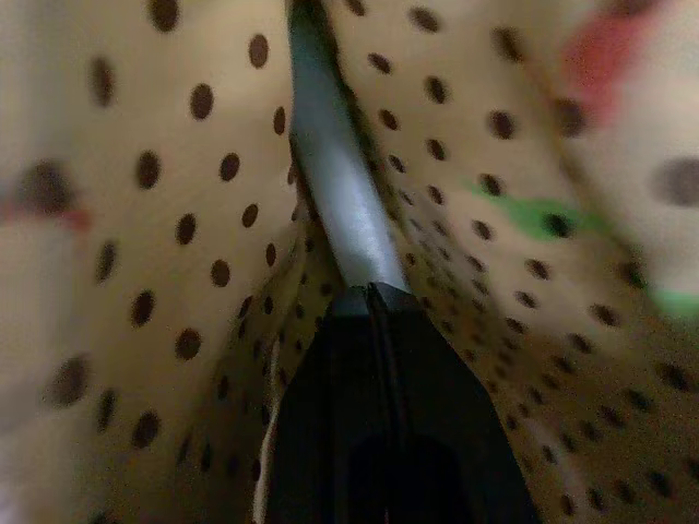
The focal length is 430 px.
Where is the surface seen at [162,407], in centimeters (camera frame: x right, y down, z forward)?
(-2.6, 2.1, 6.1)

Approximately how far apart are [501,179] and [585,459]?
0.194ft

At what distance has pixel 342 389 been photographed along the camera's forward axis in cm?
6.3

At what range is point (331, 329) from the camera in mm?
73

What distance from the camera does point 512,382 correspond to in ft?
0.31

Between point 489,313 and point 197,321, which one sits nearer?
point 197,321

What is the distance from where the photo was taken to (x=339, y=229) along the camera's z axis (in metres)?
0.11

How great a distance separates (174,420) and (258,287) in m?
0.03

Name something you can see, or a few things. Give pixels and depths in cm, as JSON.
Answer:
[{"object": "slim pale grey-green stick", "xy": [334, 185], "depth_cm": 10.1}]

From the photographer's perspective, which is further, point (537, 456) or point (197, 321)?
point (537, 456)

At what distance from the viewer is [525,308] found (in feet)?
0.26

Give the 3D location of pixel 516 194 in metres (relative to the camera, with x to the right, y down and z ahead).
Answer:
(0.026, -0.010, 0.066)

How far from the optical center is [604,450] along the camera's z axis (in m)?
0.08

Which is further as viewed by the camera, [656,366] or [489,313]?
[489,313]

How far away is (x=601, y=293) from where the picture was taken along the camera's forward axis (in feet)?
0.22

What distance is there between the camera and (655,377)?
66mm
